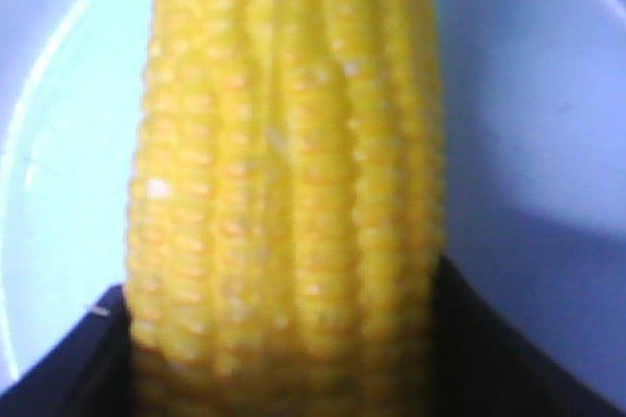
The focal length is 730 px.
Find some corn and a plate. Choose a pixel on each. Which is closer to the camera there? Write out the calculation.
Corn: at (284, 212), depth ≈ 9.4 cm
Plate: at (595, 6), depth ≈ 12.3 cm
Comparison: 9.4 < 12.3
Closer to the camera: corn
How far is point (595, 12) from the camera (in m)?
0.124
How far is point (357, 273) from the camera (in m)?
0.094
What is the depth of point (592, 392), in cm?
7.5
